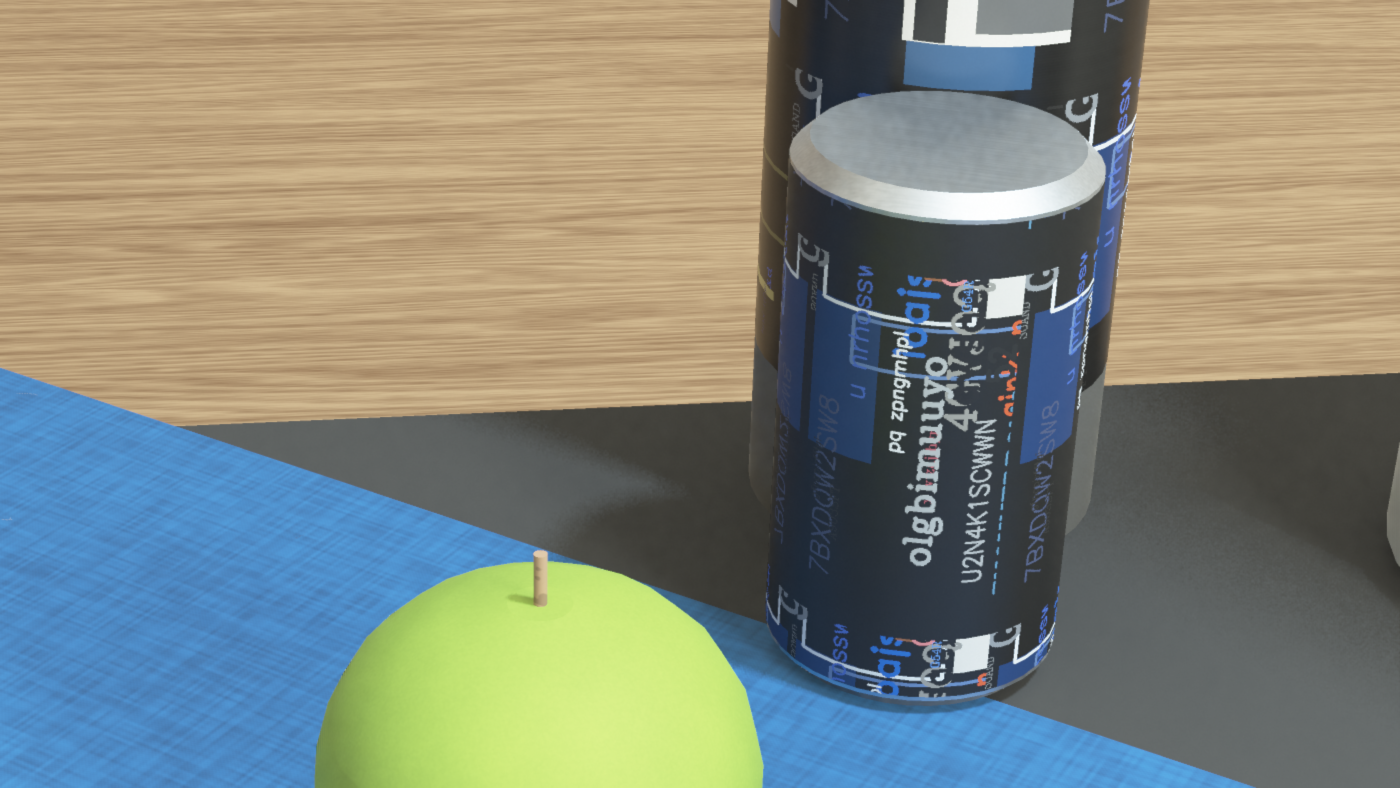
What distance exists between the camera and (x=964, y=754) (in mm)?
545

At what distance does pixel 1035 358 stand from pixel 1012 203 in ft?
0.117

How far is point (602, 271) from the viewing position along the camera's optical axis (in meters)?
2.547

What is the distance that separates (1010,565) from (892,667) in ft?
0.112

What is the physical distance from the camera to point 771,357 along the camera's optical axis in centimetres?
62.1

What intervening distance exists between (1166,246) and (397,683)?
7.482 ft

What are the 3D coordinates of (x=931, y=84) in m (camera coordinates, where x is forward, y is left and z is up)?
(0.562, -0.051, 0.068)

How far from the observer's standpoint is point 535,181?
275.0 cm

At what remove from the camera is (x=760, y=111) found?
2960 millimetres

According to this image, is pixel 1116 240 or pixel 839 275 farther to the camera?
pixel 1116 240

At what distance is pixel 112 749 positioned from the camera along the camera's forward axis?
0.537 m

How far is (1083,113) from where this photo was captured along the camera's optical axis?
1.880 ft

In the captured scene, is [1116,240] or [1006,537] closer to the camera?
[1006,537]

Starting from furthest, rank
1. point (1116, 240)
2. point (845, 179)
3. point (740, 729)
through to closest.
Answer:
point (1116, 240)
point (845, 179)
point (740, 729)

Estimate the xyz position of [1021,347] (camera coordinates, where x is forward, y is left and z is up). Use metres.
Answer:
(0.520, -0.066, 0.009)

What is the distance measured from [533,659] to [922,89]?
0.185 m

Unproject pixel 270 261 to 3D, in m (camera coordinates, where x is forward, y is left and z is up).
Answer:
(2.543, 0.429, 0.132)

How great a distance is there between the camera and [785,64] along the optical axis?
0.587 meters

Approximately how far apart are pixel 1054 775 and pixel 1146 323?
1.980m

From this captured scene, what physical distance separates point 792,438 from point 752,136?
2.361m

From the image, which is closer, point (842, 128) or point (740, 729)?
point (740, 729)

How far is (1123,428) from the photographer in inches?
26.95

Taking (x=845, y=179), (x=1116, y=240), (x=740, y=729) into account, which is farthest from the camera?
(x=1116, y=240)
